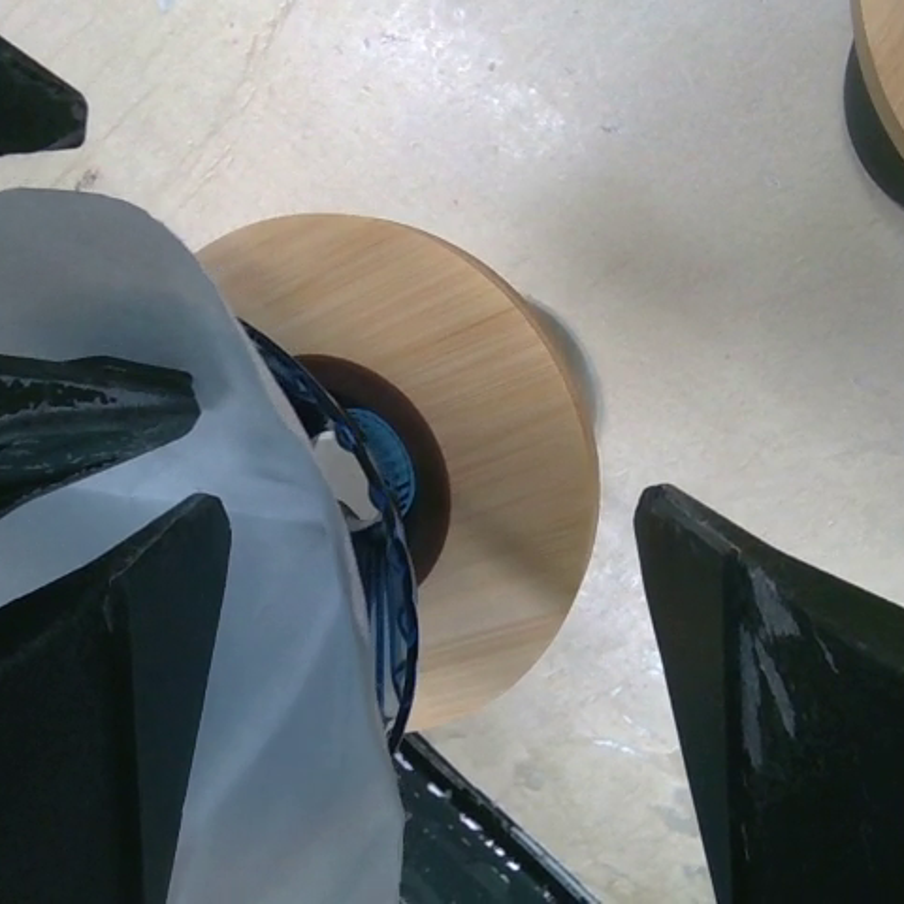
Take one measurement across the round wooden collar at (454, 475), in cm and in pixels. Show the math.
Physical size ≈ 10.1 cm
Endpoints: (339, 216), (536, 658)
Size in pixels = √((536 − 339)² + (658 − 216)²) = 484 px
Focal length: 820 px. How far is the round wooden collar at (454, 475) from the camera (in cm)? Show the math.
Depth = focal length × physical size ÷ size in pixels = 820 × 10.1 ÷ 484 = 17.1 cm
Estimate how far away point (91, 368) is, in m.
0.108
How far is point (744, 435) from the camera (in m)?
0.285
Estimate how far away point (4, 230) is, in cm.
9.9
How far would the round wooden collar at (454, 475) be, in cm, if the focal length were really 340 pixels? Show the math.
Depth = focal length × physical size ÷ size in pixels = 340 × 10.1 ÷ 484 = 7.1 cm
